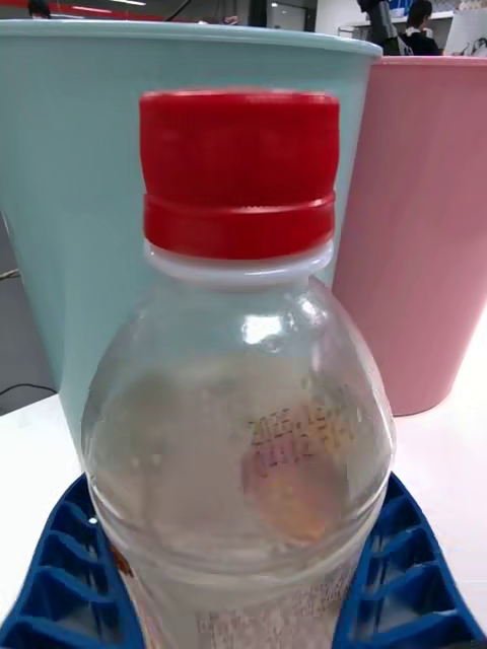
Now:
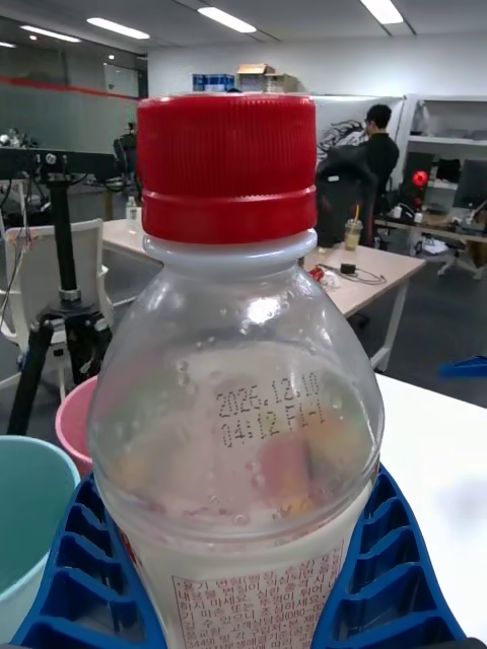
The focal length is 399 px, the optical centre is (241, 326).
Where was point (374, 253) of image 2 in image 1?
out of view
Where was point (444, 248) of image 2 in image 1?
out of view
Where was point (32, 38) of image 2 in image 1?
out of view
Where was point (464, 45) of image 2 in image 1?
out of view
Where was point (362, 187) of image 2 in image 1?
out of view
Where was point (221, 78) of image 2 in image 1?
[403, 0]
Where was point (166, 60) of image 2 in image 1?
out of view
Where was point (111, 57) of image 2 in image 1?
out of view
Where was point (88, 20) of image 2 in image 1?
out of view
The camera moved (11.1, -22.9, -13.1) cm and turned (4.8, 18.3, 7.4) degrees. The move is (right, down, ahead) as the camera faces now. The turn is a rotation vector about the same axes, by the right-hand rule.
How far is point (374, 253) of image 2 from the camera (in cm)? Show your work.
In image 1: out of view, so can't triangulate
Estimated depth ≈ 227.9 cm
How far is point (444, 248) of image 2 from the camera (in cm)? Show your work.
In image 1: out of view, so can't triangulate
Estimated depth ≈ 518.6 cm
